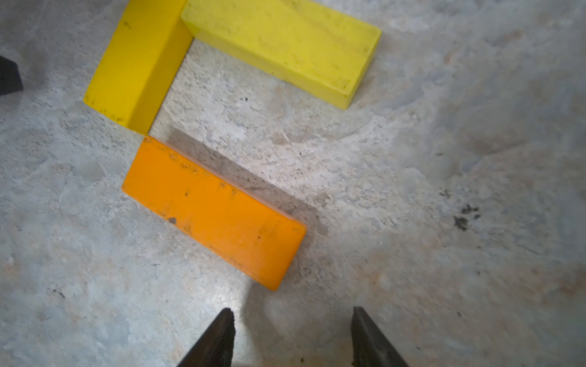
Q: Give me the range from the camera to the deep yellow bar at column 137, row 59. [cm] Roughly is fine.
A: 11 centimeters.
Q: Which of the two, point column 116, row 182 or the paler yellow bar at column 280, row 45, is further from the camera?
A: The farther one is point column 116, row 182.
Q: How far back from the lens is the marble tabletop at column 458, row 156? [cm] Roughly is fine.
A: 10 centimeters, roughly.
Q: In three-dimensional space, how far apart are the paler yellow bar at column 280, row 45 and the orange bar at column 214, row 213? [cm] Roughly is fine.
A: The distance is about 8 centimeters.
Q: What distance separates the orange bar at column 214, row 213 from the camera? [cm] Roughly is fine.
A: About 10 centimeters from the camera.
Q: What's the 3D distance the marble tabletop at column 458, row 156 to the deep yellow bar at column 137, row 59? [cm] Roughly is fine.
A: Approximately 16 centimeters.
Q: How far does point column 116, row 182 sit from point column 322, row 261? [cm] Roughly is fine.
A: My estimate is 12 centimeters.
